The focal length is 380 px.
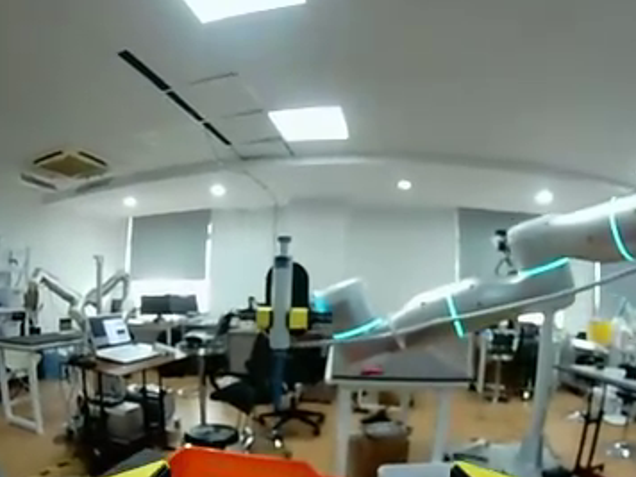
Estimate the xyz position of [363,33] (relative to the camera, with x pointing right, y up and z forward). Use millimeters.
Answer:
(265, 1236, 2002)

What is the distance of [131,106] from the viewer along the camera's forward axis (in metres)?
2.69

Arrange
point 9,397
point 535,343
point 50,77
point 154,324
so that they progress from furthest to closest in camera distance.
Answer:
1. point 154,324
2. point 535,343
3. point 9,397
4. point 50,77

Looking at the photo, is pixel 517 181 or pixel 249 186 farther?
pixel 249 186

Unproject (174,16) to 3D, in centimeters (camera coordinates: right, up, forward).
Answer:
(-76.0, 129.5, 175.9)

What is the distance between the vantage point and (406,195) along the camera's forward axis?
4974mm

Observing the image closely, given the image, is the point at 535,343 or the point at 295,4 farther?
the point at 535,343

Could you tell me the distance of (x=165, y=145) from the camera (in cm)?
356.4

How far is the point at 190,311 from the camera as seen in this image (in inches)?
214.59

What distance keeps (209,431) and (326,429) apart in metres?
1.34

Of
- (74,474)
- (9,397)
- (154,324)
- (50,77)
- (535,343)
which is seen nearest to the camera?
(74,474)

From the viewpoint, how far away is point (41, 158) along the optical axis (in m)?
3.29

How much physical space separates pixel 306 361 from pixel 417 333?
2.58 m

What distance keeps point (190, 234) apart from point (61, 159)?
2.55 metres

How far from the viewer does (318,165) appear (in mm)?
4009

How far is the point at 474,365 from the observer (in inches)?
185.33

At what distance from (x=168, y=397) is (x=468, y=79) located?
10.756 feet

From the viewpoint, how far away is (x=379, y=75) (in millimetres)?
2464

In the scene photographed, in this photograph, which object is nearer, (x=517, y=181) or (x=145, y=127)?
(x=145, y=127)

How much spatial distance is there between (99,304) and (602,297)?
650.7 centimetres

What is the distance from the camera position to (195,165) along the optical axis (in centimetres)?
416.0

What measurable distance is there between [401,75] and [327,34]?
649 millimetres

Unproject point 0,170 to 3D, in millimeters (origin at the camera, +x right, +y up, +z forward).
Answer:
(-3663, 1091, 3300)
